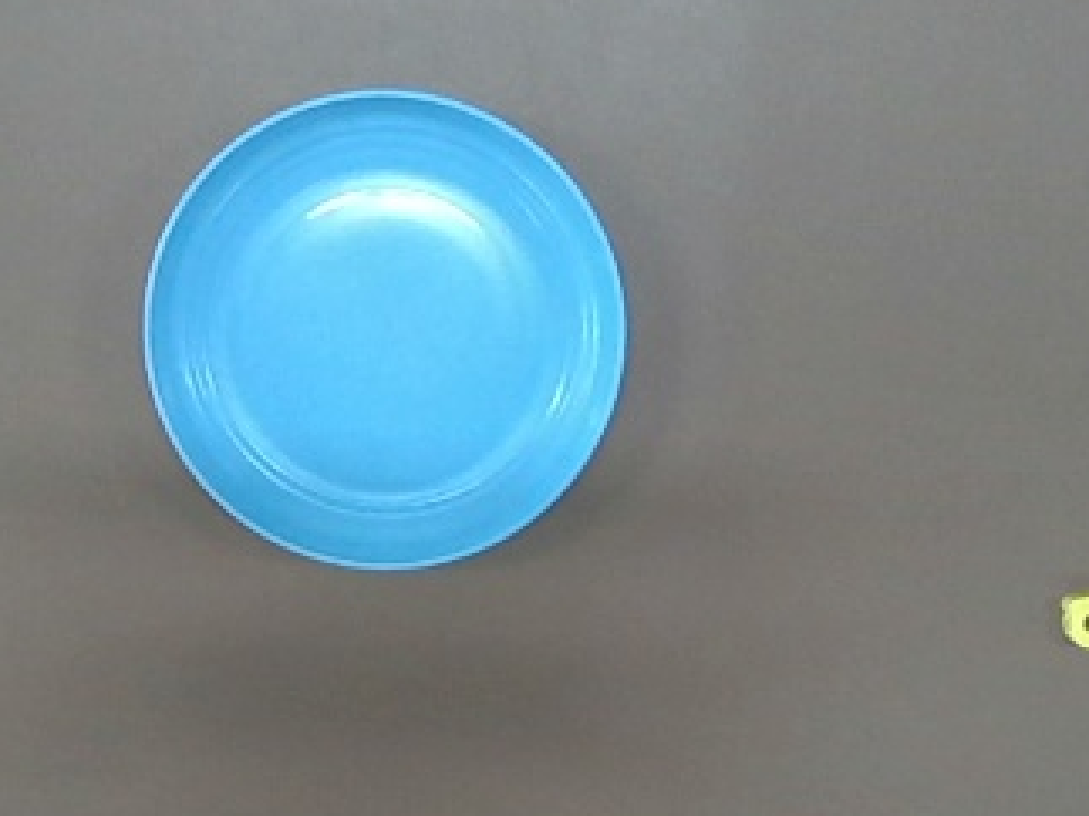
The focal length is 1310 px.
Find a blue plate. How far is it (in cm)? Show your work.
Position in the image: (386, 288)
Endpoints: (146, 330), (622, 330)
Span in the image = 622 - 146 = 476 px
True span: about 19.5 cm
Depth = focal length * true span / span in the image = 1310 * 19.5 / 476 = 53.7 cm
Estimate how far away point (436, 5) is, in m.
0.533
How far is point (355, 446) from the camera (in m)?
0.560
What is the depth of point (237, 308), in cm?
54.9
